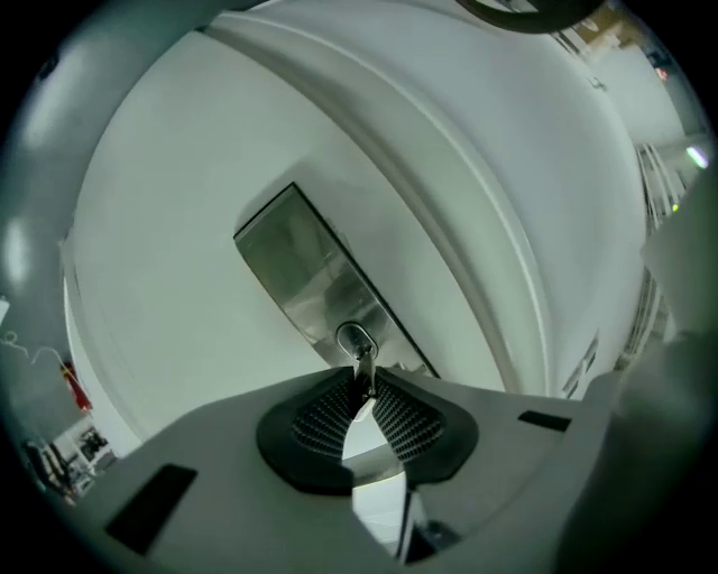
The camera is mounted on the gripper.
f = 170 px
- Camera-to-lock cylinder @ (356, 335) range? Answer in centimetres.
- 12cm
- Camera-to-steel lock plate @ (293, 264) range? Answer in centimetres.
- 11cm
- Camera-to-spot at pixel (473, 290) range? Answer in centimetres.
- 15cm
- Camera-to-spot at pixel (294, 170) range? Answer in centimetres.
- 11cm
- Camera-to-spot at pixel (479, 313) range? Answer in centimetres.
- 15cm
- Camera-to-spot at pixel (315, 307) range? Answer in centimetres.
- 12cm
